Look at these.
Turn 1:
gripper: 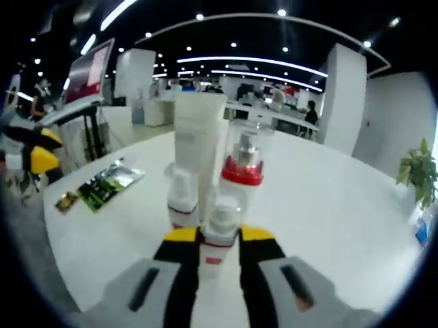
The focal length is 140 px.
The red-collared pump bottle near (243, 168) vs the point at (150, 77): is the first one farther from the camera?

No

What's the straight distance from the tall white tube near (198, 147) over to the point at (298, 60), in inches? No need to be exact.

196

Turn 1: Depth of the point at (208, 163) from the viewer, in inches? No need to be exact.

6

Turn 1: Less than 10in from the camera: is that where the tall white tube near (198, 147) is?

Yes

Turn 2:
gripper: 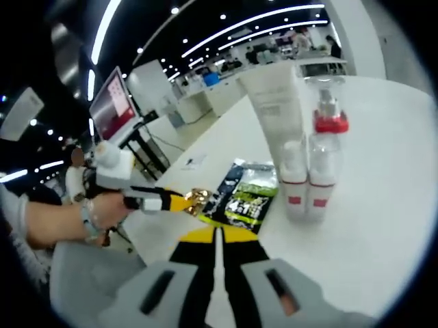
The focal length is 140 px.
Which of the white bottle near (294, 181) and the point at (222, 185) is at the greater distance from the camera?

point at (222, 185)

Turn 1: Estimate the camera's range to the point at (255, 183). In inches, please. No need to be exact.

5

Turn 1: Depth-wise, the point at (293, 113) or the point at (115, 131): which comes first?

point at (115, 131)

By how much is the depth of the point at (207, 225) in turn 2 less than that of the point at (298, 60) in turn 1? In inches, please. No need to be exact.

112

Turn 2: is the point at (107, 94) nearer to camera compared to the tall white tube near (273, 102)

No

